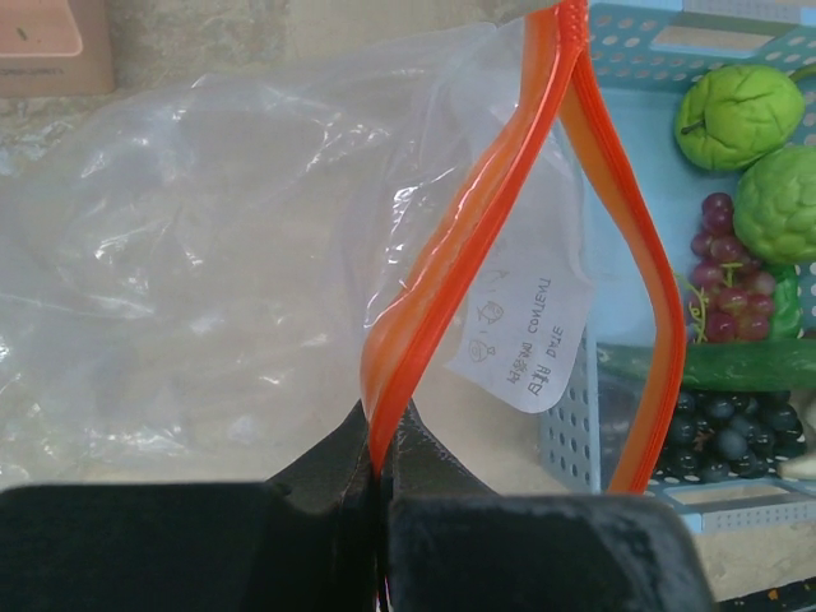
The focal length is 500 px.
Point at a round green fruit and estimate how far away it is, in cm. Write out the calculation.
Location: (741, 111)
Endpoints: (712, 71), (761, 156)
Span in the image = √((761 − 712)² + (156 − 71)²) = 98 px
Physical span ≈ 6.3 cm
Distance = focal length × physical span ÷ span in the image = 500 × 6.3 ÷ 98 = 32.1 cm
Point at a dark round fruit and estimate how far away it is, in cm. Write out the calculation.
Location: (729, 443)
Endpoints: (717, 432), (740, 455)
Span in the image = √((740 − 717)² + (455 − 432)²) = 33 px
Physical span ≈ 1.8 cm
Distance = focal length × physical span ÷ span in the image = 500 × 1.8 ÷ 33 = 27.3 cm
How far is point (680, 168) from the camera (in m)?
0.359
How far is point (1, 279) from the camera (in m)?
0.276
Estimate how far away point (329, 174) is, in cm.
32.1
